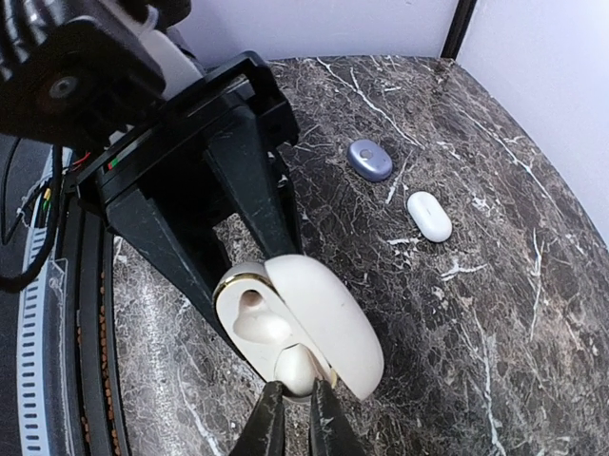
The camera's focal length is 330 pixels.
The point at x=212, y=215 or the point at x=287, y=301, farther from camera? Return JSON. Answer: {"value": "point at x=212, y=215"}
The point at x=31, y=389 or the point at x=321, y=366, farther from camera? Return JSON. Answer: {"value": "point at x=31, y=389"}
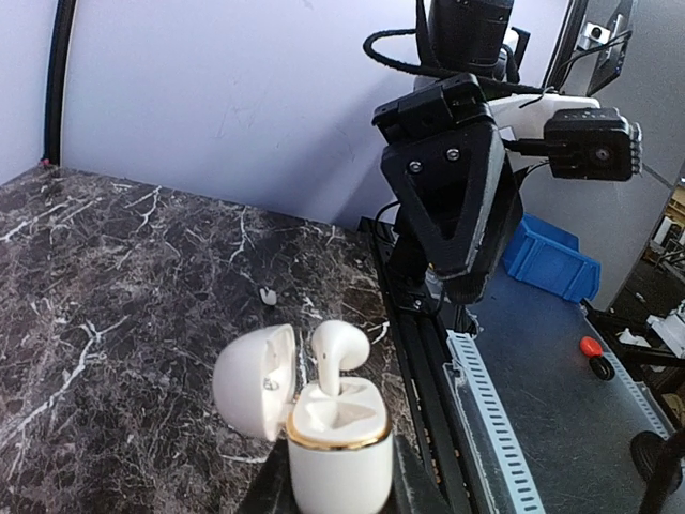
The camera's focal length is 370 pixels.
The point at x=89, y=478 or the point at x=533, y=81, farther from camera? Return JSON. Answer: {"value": "point at x=533, y=81"}
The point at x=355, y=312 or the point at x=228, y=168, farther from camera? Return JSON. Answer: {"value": "point at x=228, y=168"}
